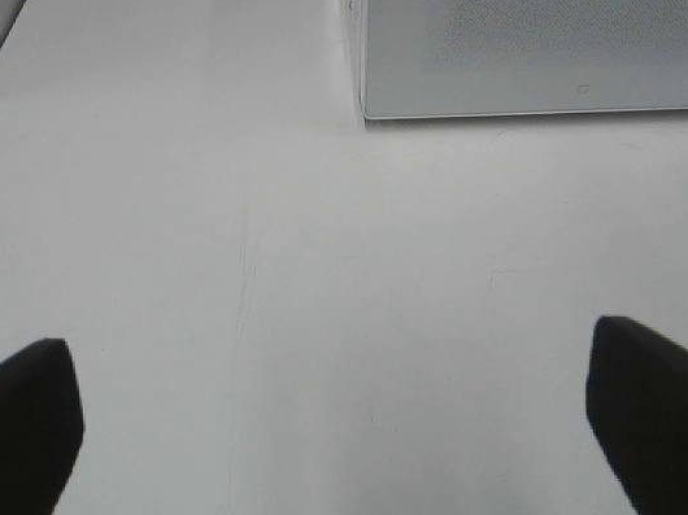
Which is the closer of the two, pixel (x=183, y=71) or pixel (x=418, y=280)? pixel (x=418, y=280)
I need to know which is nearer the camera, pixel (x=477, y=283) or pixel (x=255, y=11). pixel (x=477, y=283)
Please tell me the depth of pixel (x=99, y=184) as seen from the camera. roughly 50.1cm
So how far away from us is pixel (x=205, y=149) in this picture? roughly 52.5cm
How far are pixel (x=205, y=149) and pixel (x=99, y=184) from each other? roughly 8.7cm
